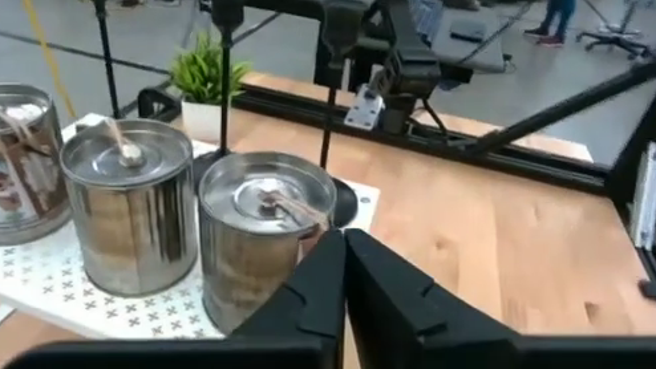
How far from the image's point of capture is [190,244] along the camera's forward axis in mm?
283

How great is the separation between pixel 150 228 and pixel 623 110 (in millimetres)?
3594

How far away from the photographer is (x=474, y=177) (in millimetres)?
698

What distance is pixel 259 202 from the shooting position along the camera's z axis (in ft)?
0.740

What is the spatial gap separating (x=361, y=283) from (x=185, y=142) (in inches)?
8.18

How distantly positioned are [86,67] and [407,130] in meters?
2.845

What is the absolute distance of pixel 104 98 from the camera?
2.518m

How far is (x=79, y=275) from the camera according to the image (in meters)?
0.277

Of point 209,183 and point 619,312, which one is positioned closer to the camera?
point 209,183

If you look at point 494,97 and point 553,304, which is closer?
point 553,304

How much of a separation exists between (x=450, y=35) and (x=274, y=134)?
23.08 inches

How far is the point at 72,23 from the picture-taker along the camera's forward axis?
3.409 m

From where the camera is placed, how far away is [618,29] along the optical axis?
4.344 metres

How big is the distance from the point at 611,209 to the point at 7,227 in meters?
0.758

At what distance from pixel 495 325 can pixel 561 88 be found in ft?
12.183

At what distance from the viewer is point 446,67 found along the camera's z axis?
94.9 cm

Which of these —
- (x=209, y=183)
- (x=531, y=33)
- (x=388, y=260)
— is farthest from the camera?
(x=531, y=33)

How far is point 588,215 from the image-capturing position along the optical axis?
65.5 centimetres

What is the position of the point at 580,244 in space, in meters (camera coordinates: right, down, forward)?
(0.337, 0.080, 0.597)

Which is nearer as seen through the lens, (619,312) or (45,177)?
(45,177)

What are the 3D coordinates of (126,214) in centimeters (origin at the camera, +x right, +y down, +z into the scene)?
(-11.2, 1.7, 23.3)

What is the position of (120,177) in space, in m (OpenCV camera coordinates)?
(-0.113, -0.004, 0.227)

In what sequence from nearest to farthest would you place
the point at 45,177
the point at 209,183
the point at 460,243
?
the point at 209,183
the point at 45,177
the point at 460,243
